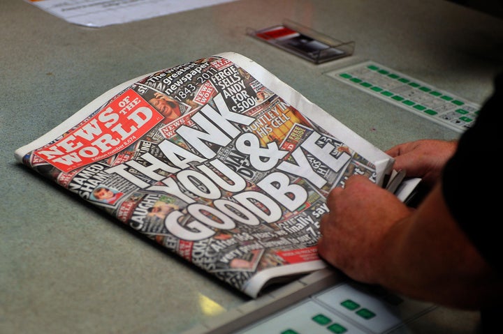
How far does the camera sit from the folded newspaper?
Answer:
117.5 centimetres.
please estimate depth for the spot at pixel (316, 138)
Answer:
121.2 centimetres.
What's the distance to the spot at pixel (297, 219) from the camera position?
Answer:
112.0 centimetres.
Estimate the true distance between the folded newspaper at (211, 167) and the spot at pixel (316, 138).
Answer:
13.6 centimetres.
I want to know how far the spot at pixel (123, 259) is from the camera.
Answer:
105.0 centimetres.
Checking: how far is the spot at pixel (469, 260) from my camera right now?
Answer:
85.8 centimetres.
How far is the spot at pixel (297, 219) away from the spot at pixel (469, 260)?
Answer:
29.6 centimetres.
